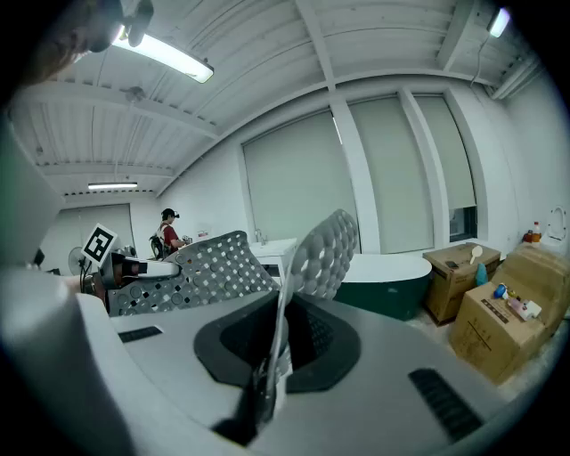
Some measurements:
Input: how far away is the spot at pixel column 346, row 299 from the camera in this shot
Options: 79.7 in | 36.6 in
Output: 36.6 in
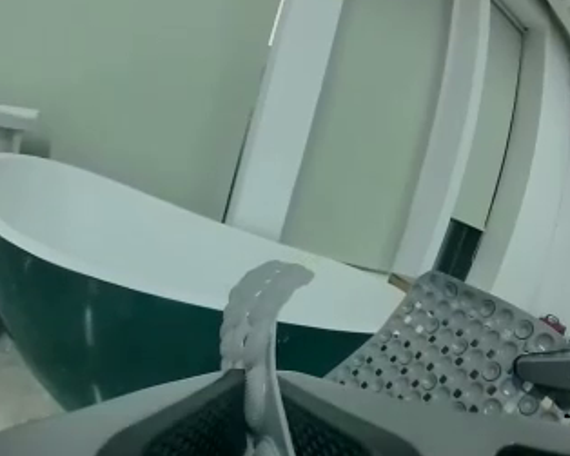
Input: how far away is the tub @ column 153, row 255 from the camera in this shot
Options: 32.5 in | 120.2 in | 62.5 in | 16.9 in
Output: 32.5 in
